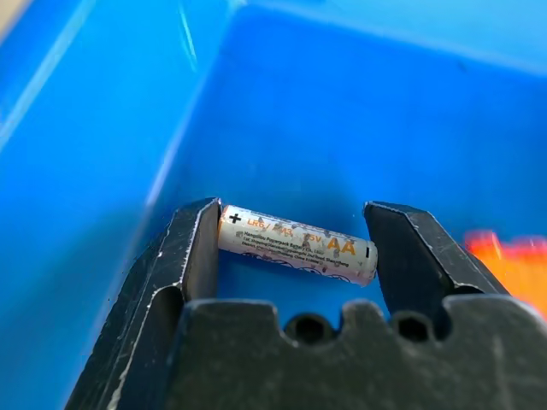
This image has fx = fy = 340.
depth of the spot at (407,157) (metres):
0.13
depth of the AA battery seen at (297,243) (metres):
0.10
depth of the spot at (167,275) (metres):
0.06
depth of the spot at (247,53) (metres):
0.14
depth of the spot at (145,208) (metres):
0.11
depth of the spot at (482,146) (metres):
0.13
